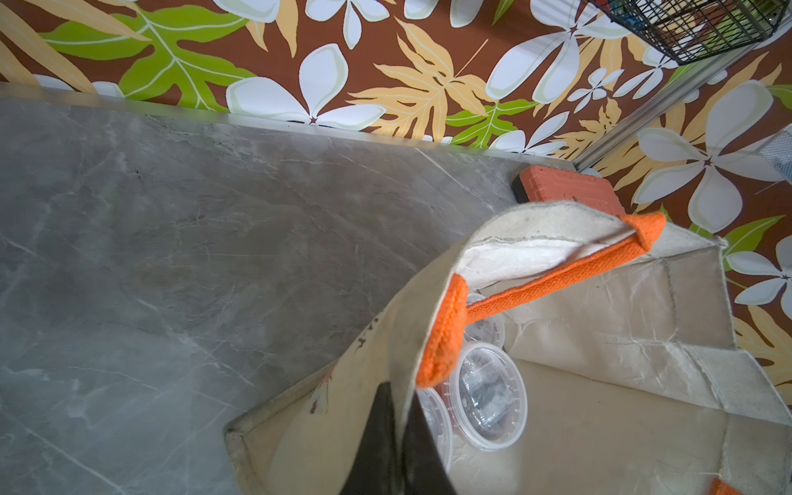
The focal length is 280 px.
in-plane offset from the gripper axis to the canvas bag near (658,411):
right by 9 in, down by 5 in
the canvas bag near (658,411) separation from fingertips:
11 in
